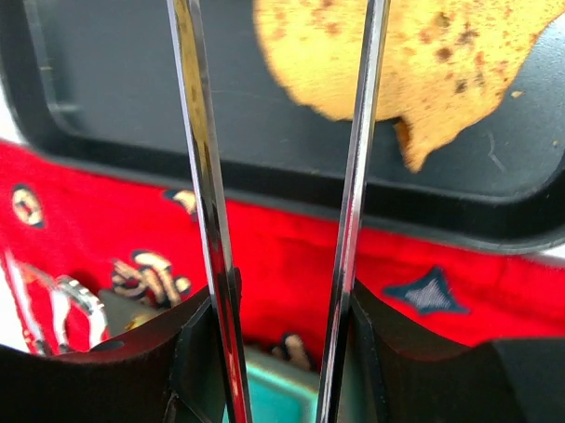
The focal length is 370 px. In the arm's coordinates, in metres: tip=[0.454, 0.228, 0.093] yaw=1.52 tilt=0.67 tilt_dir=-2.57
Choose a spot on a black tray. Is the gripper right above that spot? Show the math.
Black tray: at (89, 72)
Spot straight below the gripper: (326, 237)
Offset right in the picture ≈ -0.165 m
Offset up in the picture ≈ 0.085 m
Picture right, in the arm's axes = (cos(yaw), sin(yaw)) = (cos(1.52), sin(1.52)) = (0.051, 0.999)
Picture up, in the arm's axes = (-sin(yaw), cos(yaw)) = (-0.999, 0.051)
Move = offset right × picture right + offset up × picture up = -0.165 × (0.051, 0.999) + 0.085 × (-0.999, 0.051) = (-0.093, -0.161) m
New position = tip + move = (0.454, 0.228) + (-0.093, -0.161) = (0.361, 0.067) m
Distance to move = √((-0.093)² + (-0.161)²) = 0.186 m
Lined up (within 0.02 m)? 0.186 ≥ 0.02, so no
